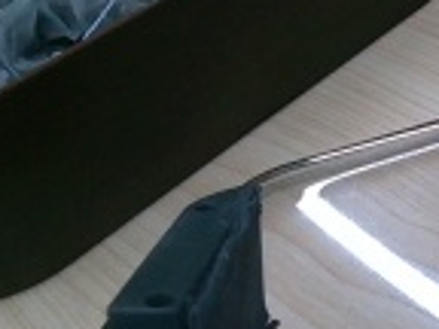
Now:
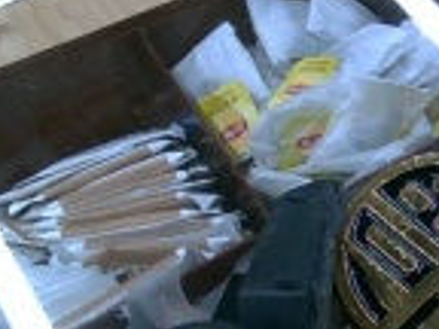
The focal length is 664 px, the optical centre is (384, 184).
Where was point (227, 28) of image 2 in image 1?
out of view
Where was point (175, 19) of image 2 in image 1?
out of view
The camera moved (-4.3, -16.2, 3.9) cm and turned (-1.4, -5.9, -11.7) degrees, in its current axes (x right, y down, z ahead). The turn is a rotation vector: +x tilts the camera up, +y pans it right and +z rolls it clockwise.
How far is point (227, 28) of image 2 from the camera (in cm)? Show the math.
Same point in image 1: out of view, so can't triangulate
Estimated depth: about 29.8 cm
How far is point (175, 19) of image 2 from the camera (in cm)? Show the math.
Same point in image 1: out of view, so can't triangulate
Estimated depth: about 29.2 cm
